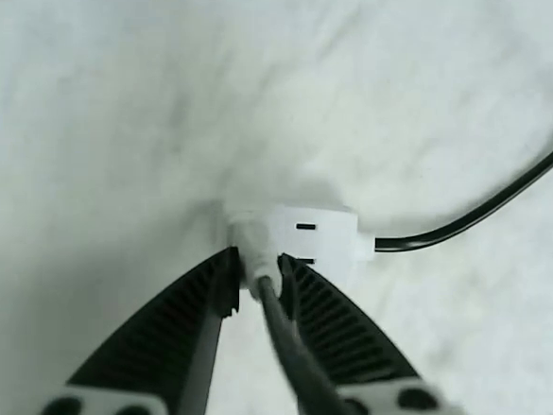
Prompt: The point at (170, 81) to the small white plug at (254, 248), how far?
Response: 0.079 m

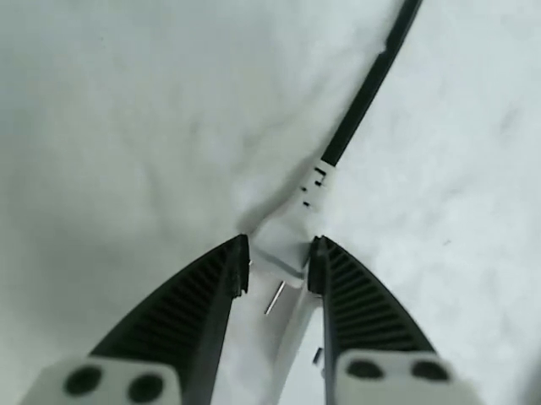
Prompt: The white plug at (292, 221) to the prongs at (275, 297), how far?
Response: 0.034 m

